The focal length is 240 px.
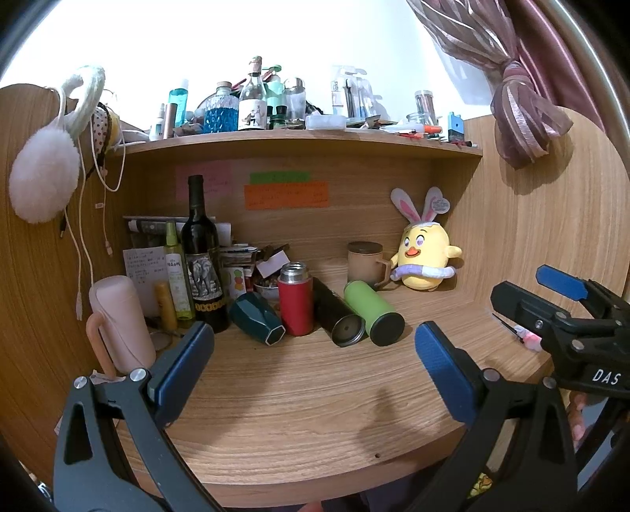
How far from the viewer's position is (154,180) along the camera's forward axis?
0.489 metres

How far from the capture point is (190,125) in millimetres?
328

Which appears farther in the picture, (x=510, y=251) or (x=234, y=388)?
(x=510, y=251)

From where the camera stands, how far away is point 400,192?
2.027ft

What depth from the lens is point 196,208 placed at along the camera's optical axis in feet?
1.248

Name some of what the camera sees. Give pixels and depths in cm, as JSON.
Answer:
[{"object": "yellow plush chick", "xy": [423, 256], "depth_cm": 54.6}, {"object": "dark teal cup", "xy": [257, 317], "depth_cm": 39.3}, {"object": "wine bottle", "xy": [202, 252], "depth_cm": 38.3}, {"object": "green tumbler", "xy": [373, 312], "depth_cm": 39.4}, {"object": "shelf", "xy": [299, 140], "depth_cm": 36.7}, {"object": "tan lidded mug", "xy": [366, 263], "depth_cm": 57.2}]

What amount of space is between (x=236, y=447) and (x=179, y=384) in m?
0.212

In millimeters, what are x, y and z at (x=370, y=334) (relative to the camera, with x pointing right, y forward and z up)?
(91, 376, -129)

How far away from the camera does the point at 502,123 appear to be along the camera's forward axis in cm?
27.3

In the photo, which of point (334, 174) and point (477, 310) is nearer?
point (477, 310)

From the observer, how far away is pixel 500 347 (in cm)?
32.1

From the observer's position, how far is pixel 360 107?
1.703ft

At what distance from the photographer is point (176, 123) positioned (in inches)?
14.92

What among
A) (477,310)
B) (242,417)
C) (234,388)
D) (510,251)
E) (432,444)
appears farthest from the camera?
(477,310)

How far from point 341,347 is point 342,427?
16.8cm

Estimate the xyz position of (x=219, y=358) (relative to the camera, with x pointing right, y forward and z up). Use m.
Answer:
(-0.158, 0.354, -0.171)

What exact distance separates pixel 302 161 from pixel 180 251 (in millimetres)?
357

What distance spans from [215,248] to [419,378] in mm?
396
